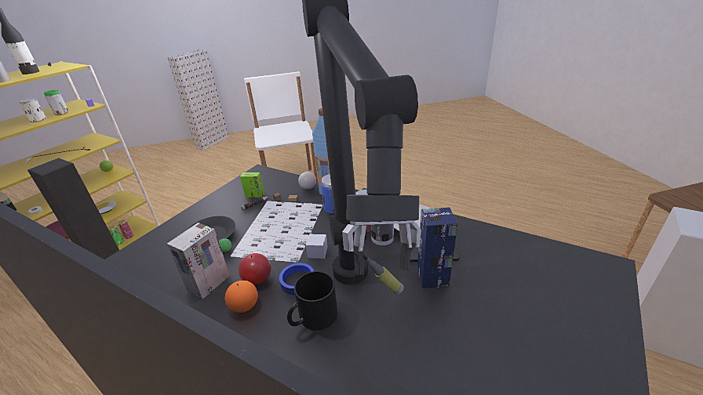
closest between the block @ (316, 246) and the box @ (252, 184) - The block.
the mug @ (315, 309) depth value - 0.79 m.
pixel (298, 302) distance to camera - 0.79 m.
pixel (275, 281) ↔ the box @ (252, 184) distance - 0.46 m.
